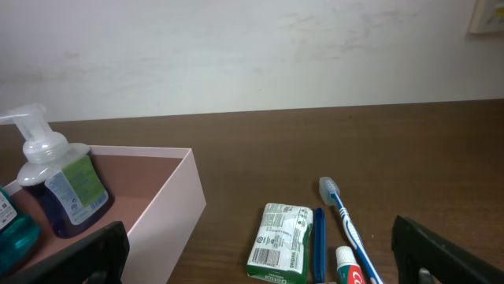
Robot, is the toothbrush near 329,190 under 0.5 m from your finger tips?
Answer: yes
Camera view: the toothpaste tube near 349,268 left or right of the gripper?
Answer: right
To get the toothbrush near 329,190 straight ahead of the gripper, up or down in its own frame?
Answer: down
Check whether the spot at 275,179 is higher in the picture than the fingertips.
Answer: yes
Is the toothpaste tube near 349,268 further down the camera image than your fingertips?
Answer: yes
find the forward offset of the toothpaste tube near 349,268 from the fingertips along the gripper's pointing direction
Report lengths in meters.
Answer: 0.090 m
